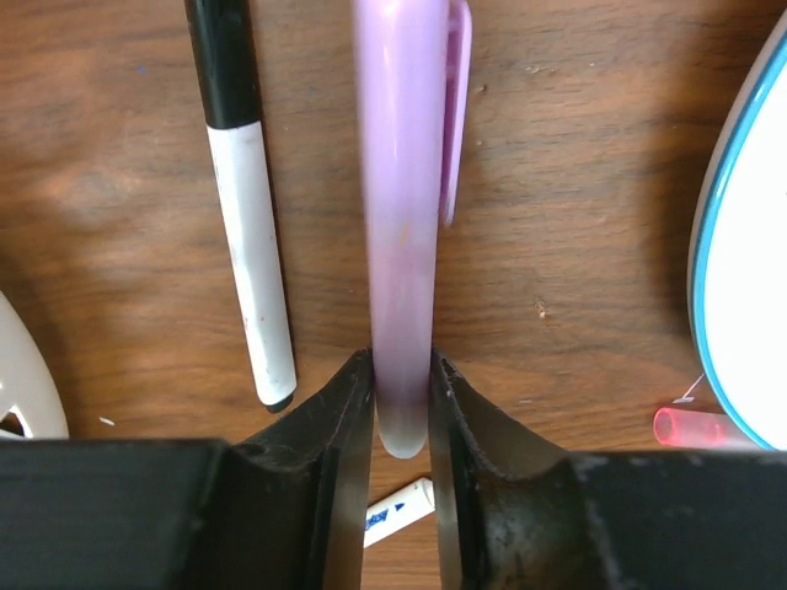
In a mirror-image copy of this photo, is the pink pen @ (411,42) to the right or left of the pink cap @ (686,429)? right
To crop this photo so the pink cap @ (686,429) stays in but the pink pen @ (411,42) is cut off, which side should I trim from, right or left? left
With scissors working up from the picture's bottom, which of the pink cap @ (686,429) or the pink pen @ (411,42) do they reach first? the pink cap
